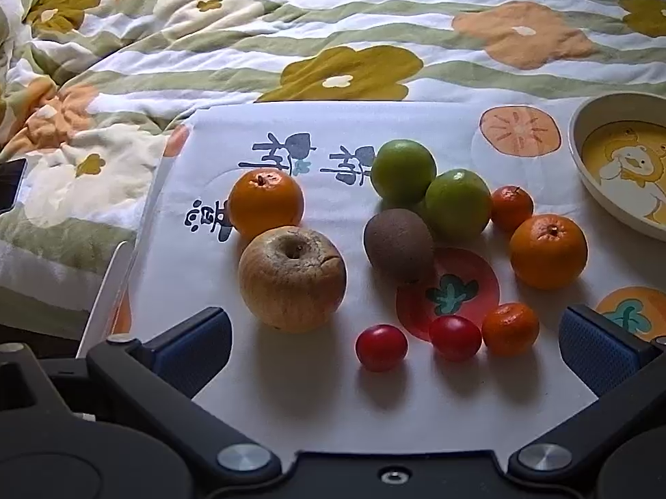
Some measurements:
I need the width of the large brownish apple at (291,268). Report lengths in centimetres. 6.9 centimetres.
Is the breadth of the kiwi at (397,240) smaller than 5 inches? Yes.
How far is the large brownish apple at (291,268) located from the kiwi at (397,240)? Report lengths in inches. 3.4 inches.
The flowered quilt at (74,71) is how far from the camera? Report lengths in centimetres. 94.5 centimetres.
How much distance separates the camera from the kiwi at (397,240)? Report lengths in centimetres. 36.4 centimetres.
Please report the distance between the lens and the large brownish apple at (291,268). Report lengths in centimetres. 31.0 centimetres.
